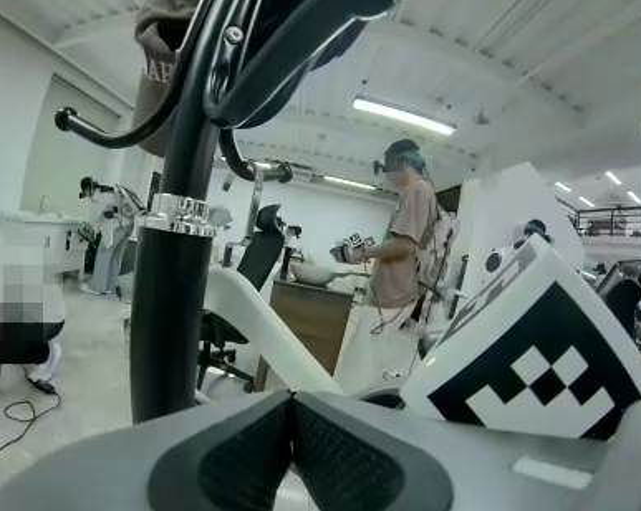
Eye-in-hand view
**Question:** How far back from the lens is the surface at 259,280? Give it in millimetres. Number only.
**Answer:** 1397

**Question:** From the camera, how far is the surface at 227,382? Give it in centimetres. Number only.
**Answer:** 150.0

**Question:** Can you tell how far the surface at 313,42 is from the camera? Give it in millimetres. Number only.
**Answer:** 69

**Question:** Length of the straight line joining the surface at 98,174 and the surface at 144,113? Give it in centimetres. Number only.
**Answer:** 439.2

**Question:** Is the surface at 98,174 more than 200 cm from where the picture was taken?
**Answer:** yep

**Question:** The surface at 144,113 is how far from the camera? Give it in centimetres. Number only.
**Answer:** 21.0

